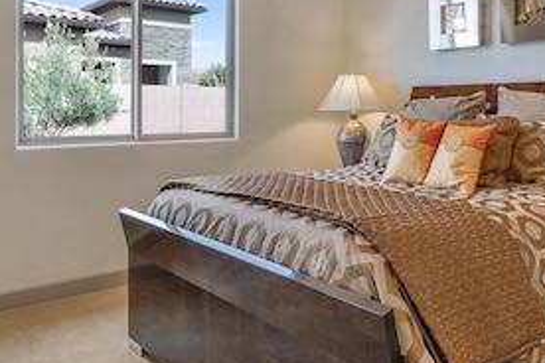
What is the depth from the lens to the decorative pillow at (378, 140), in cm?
319.3
